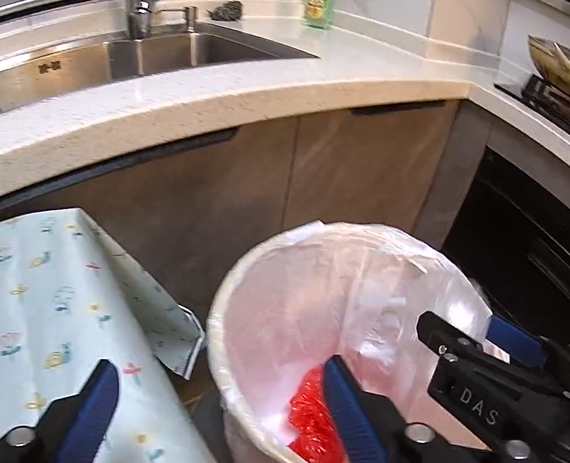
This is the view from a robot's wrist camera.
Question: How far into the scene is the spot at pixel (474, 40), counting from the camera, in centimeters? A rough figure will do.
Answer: 91 centimeters.

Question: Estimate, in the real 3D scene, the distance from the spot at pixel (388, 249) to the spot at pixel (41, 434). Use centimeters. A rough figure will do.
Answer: 33 centimeters.

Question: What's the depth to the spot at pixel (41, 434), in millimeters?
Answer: 65 millimeters.

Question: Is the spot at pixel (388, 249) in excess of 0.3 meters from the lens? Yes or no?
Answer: Yes.

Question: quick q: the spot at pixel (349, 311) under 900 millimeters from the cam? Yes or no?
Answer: Yes.

